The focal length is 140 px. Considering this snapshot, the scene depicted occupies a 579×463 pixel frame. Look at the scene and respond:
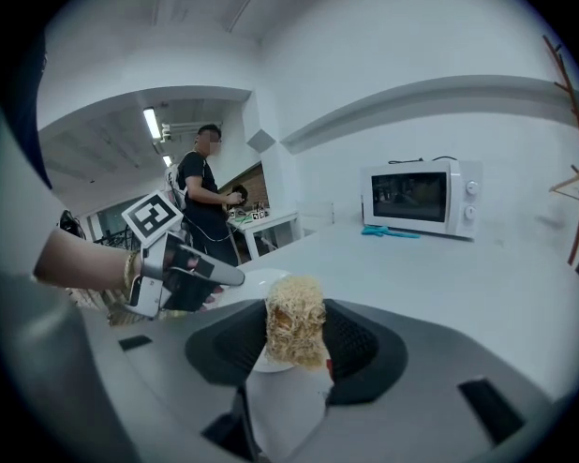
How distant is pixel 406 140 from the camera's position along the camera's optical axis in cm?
61.1

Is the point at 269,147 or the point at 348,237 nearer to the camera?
the point at 348,237

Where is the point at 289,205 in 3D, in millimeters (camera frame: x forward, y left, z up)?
(1522, -5, 281)

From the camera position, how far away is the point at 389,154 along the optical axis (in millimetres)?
727

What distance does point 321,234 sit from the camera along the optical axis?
23.31 inches

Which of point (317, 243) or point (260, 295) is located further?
point (317, 243)

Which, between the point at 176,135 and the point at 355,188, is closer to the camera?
the point at 355,188

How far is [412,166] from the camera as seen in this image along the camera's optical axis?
0.350 metres

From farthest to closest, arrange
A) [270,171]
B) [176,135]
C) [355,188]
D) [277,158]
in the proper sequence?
[176,135]
[270,171]
[277,158]
[355,188]

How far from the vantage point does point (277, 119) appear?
122.3 centimetres

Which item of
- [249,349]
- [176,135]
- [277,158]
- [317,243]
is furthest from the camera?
[176,135]

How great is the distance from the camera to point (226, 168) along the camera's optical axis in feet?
9.782

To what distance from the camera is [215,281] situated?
18.1 cm

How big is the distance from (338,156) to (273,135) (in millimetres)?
720

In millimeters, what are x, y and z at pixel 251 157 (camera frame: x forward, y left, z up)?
(1984, 585, 1122)

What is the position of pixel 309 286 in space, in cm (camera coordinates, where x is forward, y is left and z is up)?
(10.1, -1.5, -4.1)

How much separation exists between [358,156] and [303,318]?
3.708 feet

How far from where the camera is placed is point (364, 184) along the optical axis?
515mm

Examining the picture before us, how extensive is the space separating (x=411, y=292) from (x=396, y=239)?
10.49 inches

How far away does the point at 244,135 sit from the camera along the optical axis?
1.988m

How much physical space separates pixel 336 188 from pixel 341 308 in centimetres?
119.8

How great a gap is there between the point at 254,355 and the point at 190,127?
3940mm

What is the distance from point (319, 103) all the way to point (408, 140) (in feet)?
2.240
